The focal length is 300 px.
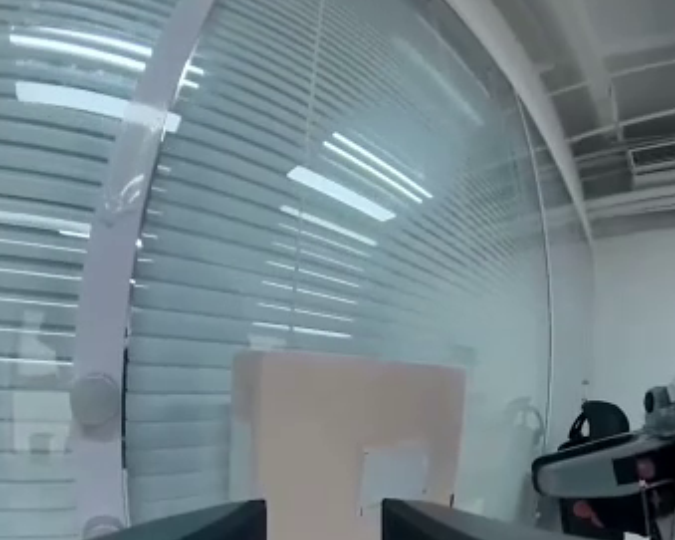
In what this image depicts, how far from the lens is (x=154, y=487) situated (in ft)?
0.544

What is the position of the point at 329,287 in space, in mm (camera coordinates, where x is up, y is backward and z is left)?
(-19, -331, 9)

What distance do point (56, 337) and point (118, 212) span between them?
96 mm

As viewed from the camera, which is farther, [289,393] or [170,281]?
[170,281]

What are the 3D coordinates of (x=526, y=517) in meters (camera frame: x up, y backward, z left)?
(-0.735, -0.646, -0.626)

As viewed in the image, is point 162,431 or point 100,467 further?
point 162,431

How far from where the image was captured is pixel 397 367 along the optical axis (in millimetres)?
230

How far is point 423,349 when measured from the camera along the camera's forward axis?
1.370ft

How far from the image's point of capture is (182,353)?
0.215 meters

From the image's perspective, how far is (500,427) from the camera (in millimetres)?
554

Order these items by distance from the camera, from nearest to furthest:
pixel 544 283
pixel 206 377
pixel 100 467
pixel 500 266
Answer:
1. pixel 100 467
2. pixel 206 377
3. pixel 500 266
4. pixel 544 283

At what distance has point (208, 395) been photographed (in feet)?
0.715

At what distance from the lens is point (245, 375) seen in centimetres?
17.1

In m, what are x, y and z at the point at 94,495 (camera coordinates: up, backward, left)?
(-0.133, -0.122, 0.160)

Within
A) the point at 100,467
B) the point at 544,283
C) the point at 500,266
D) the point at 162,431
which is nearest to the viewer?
the point at 100,467

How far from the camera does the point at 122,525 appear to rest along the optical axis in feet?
0.407

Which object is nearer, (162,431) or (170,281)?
(162,431)

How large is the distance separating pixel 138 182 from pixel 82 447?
185 mm

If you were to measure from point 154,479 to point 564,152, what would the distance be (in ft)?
9.337

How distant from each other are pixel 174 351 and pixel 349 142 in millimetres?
335

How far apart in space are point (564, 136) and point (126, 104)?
10.539 ft

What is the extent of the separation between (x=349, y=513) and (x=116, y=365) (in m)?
0.193

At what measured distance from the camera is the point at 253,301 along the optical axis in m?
0.269
